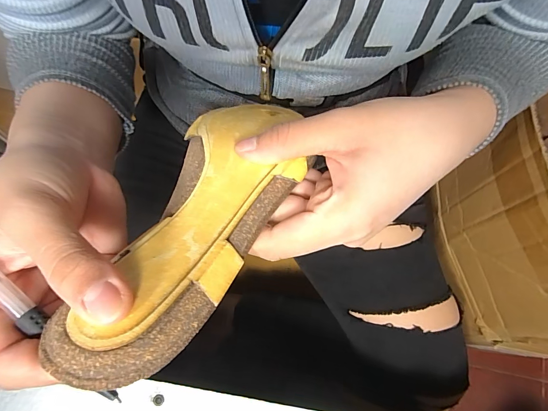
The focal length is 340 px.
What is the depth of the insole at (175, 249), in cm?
17.8
